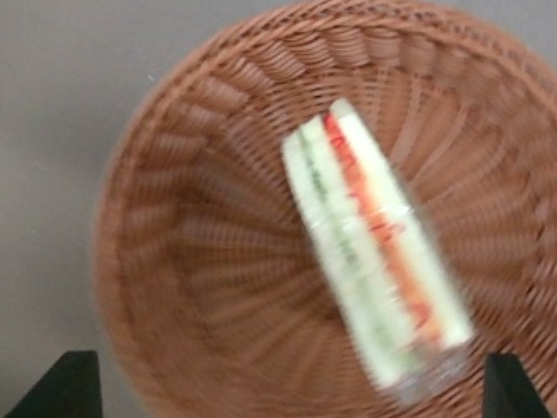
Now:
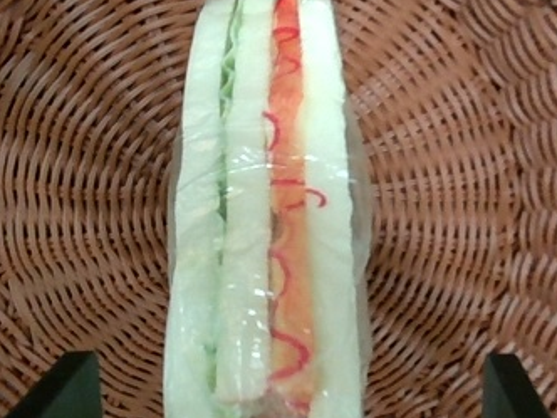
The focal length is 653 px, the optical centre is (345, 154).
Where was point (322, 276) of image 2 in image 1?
[418, 267]
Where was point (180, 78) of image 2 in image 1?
[284, 189]
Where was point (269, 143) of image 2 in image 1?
[359, 210]
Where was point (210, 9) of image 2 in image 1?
[288, 144]
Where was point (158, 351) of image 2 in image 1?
[344, 360]
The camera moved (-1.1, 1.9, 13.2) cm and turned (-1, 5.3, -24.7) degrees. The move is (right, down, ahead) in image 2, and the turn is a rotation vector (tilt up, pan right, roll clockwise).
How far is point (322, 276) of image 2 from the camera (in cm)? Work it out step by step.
In image 1: (418, 267)
Lens distortion: small
Without the rotation = (418, 267) rotated by (1, -5.3, 24.7) degrees = (308, 263)
Disparity in x = 308 - 322 = -14 px
Pixels from centre = 308 - 345 = -37 px
Depth = (focal length * move right - pixels from centre * move ahead) / disparity = (653 * (-1.1) - (-37) * 13.2) / (-14) = (-718.3 - (-488.4)) / (-14) = -229.9 / (-14) = 16.4 cm
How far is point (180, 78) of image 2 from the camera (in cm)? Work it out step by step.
In image 1: (284, 189)
Lens distortion: small
Without the rotation = (284, 189) rotated by (1, -5.3, 24.7) degrees = (217, 136)
Disparity in y = 136 - 78 = 58 px
Pixels from centre = 136 - 154 = -18 px
Depth = (focal length * move down - pixels from centre * move ahead) / disparity = (653 * 1.9 - (-18) * 13.2) / 58 = (1240.7 - (-237.6)) / 58 = 1478.3 / 58 = 25.5 cm
